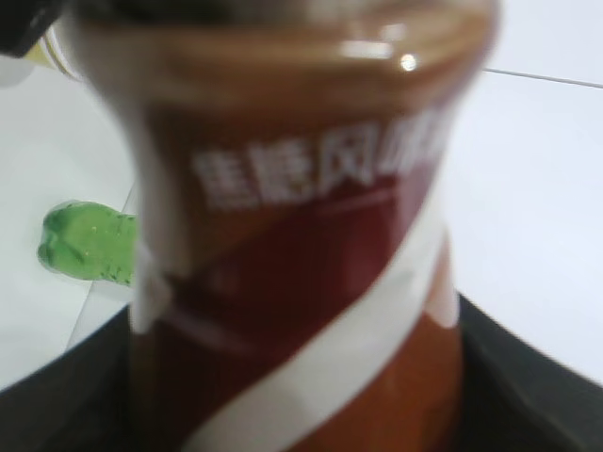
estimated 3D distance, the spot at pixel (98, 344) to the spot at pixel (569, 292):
36.7 centimetres.
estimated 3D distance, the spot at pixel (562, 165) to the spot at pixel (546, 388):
35.2 centimetres.
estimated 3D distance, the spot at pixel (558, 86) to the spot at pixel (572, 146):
5.0 centimetres.
